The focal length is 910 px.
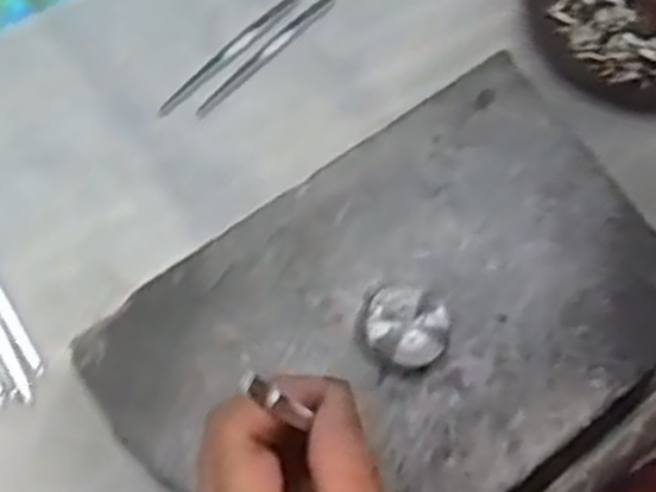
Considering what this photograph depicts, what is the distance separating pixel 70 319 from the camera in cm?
43.0

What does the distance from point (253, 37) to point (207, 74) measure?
0.107 feet

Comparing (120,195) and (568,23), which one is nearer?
(120,195)

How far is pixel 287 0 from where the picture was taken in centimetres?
49.9

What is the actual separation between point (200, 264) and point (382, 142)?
4.05 inches

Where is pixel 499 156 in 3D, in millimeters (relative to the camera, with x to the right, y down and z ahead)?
(78, -42, 429)

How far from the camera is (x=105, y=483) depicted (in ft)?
1.310

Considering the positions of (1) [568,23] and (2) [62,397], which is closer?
(2) [62,397]

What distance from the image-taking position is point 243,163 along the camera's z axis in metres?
0.470

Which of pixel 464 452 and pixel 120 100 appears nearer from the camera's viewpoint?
pixel 464 452

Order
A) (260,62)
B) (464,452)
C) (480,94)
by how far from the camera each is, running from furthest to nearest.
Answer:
(260,62)
(480,94)
(464,452)

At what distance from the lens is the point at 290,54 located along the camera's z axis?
482 mm

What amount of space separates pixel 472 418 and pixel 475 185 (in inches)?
4.02

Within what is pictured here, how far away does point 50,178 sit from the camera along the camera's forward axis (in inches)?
17.65

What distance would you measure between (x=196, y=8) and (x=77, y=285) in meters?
0.170

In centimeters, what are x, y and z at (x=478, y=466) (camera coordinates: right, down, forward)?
(5.8, 8.6, 38.2)

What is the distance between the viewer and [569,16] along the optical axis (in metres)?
0.522

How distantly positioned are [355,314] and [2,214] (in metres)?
0.185

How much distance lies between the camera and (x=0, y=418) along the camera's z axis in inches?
16.09

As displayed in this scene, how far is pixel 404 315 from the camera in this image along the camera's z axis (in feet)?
1.249

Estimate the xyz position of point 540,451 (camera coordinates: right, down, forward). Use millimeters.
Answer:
(84, 82, 392)

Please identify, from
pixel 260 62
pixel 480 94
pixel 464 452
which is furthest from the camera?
pixel 260 62

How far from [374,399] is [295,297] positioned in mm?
53
